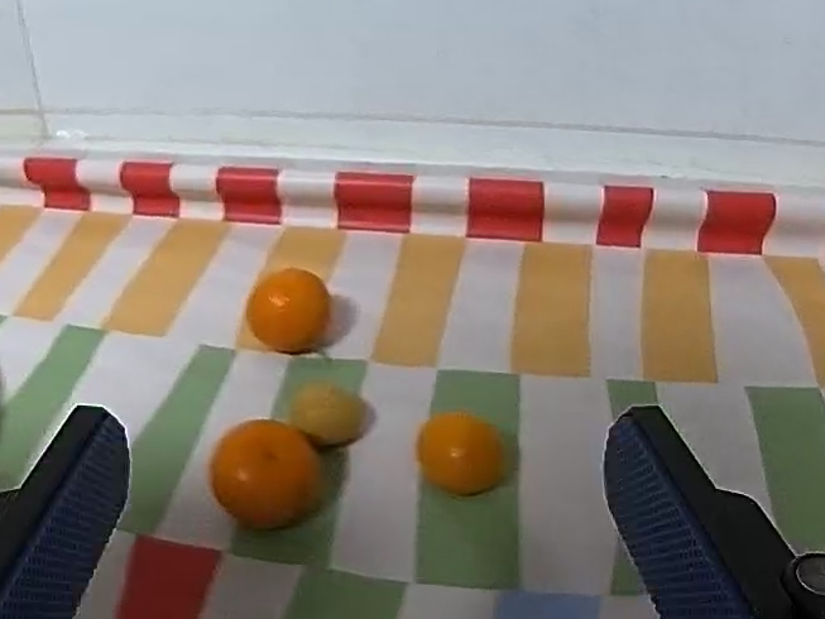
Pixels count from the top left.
**Question:** If this photo were rotated 90 degrees clockwise, would the smaller orange seen at x=464, y=457 end up below or above the large orange seen at x=260, y=469?
**Answer:** below

**Question:** If a robot mixed up left and right and fetched what it thought was the left one of the smaller orange seen at x=464, y=457 and the dull yellow-green fruit seen at x=324, y=412 in this image, which would it bring, the smaller orange seen at x=464, y=457 or the dull yellow-green fruit seen at x=324, y=412?
**Answer:** the smaller orange

**Question:** To slide the large orange seen at x=260, y=469 to the nearest side edge of the photo, which way should it move, left or right?
**Answer:** left

